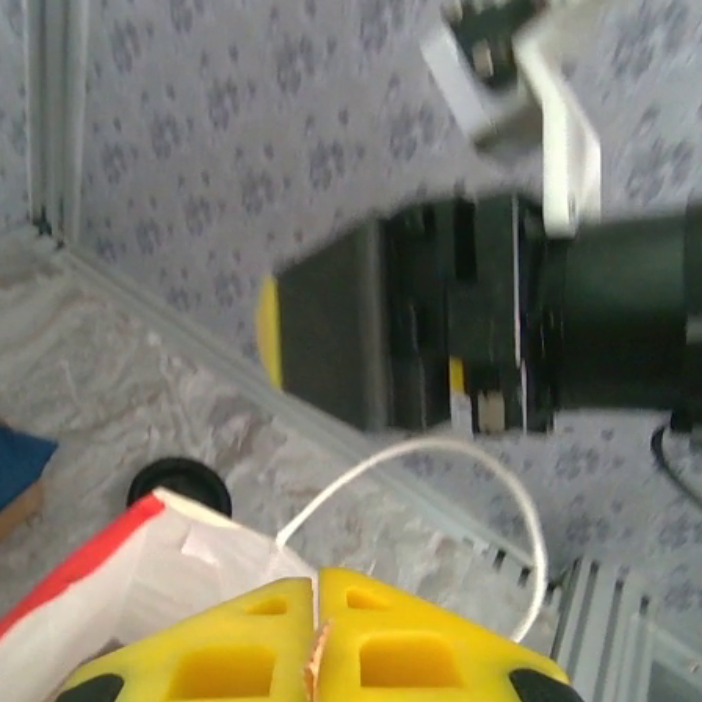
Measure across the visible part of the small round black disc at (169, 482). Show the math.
Real size ≈ 8.0 cm
Edge pixels: (134, 479), (225, 489)
Size in the image = √((225 − 134)² + (489 − 479)²) = 92 px
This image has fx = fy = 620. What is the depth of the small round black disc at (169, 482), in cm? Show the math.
Distance = focal length × real size / size in the image = 620 × 8.0 / 92 = 53.9 cm
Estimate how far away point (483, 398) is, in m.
0.16
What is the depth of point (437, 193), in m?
0.52
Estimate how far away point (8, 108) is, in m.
0.62
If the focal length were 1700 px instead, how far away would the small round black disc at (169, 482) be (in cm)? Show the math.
Distance = focal length × real size / size in the image = 1700 × 8.0 / 92 = 147.8 cm
